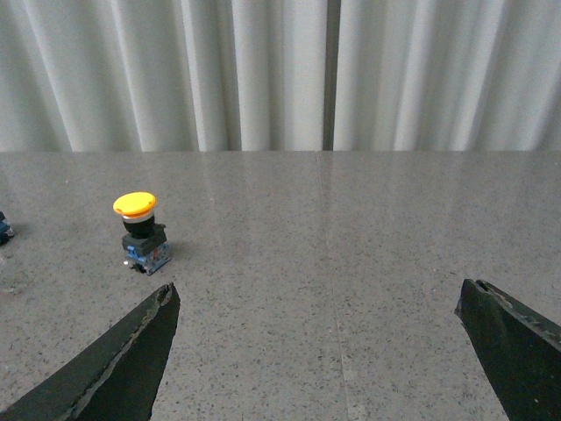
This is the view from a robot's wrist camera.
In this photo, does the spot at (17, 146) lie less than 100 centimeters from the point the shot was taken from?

Yes.

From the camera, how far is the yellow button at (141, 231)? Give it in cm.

About 33.0 centimeters.

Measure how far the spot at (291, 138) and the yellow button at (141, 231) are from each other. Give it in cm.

About 42.3 centimeters.

